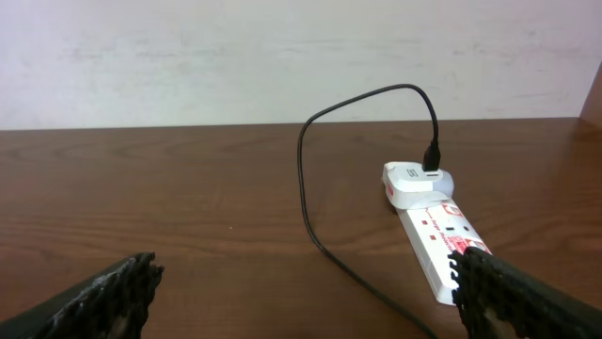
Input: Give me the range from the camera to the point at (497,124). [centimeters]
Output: 57.1 centimeters
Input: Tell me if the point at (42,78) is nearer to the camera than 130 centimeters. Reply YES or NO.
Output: YES
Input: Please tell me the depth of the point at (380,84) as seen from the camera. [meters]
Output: 0.576 meters
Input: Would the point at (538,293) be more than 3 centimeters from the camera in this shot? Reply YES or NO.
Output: YES
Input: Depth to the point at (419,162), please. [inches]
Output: 18.4 inches
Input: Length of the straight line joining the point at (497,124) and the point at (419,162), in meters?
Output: 0.229 meters
